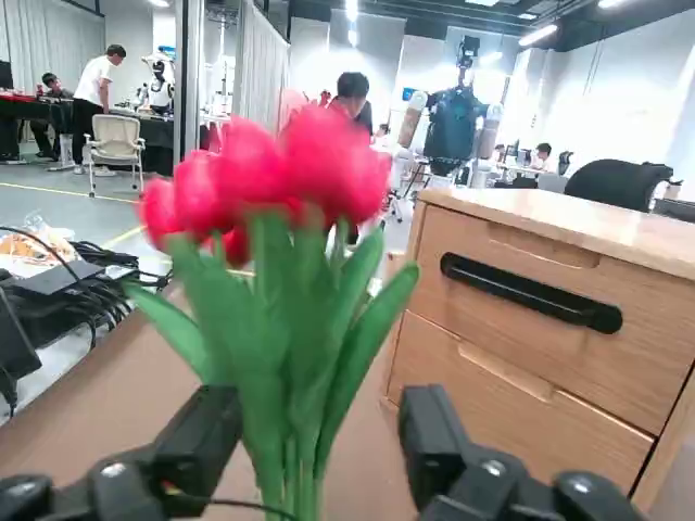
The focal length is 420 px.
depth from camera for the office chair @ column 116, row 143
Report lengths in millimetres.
It's about 4662 millimetres away.
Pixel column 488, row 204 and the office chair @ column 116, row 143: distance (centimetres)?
Close to 517.9 centimetres.
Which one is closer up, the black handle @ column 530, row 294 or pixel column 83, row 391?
Should be the black handle @ column 530, row 294.
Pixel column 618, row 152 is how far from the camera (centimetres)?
Looks like 556.0 centimetres.
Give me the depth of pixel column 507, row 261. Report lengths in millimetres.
Looks like 465 millimetres.
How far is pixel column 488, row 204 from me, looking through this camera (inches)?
Somewhere near 19.1 inches.
